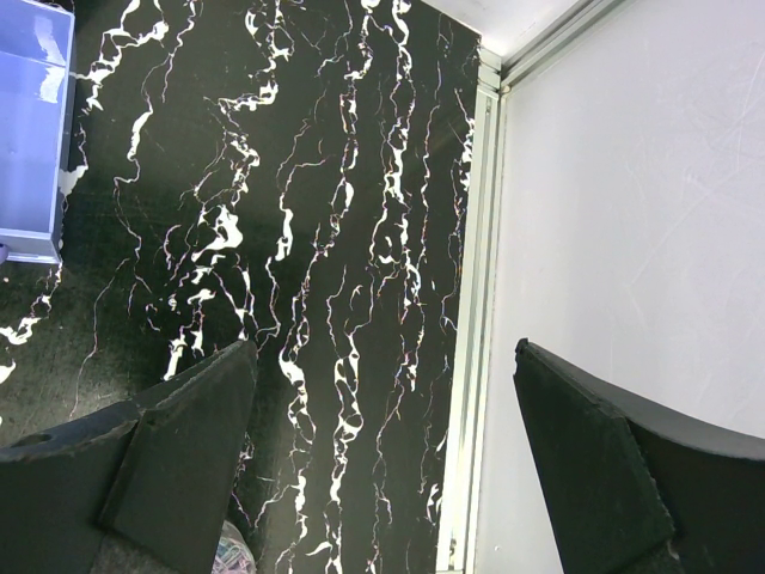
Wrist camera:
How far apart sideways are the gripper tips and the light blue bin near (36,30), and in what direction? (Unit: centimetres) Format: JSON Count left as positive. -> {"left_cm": 25.4}
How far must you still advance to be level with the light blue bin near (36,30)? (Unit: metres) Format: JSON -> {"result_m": 0.285}
